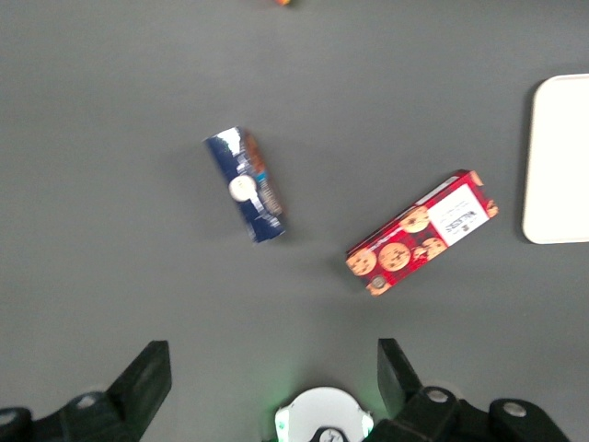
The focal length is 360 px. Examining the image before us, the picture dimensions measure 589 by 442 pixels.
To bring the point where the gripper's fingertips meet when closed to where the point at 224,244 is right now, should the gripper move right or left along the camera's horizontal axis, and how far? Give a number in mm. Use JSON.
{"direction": "left", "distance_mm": 108}

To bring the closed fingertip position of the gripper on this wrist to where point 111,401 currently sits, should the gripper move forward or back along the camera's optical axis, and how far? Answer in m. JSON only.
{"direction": "back", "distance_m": 0.053}

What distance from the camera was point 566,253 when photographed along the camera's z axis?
1.934 feet

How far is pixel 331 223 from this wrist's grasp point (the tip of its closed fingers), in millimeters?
428

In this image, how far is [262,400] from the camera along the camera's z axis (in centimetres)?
67.3

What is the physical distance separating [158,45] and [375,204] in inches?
15.54

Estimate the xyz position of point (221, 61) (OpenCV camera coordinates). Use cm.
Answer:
(-10.8, -23.5, 50.8)

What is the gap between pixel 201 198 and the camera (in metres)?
0.567

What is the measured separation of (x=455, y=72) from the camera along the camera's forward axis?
513mm

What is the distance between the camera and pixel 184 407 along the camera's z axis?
0.679 metres

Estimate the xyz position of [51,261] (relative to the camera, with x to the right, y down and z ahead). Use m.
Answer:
(-0.412, 0.061, 0.596)

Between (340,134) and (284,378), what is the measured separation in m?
0.448

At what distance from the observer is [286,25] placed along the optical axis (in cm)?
49.6

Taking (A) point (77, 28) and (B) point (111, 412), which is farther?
(A) point (77, 28)

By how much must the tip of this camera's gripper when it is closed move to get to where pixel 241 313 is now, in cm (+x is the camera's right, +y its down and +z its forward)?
(-8.5, 10.1, 46.3)

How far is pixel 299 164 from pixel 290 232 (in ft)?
0.366

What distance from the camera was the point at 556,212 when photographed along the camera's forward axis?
57.8 centimetres

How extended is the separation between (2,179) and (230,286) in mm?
395

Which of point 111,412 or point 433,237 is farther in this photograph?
point 433,237

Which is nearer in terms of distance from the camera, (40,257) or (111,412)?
(111,412)

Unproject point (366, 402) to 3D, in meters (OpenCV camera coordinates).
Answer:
(0.130, 0.332, 0.666)

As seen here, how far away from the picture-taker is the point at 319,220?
1.906 feet

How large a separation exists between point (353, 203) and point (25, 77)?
517 millimetres

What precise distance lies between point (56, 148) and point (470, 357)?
777 mm

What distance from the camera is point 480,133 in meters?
0.536
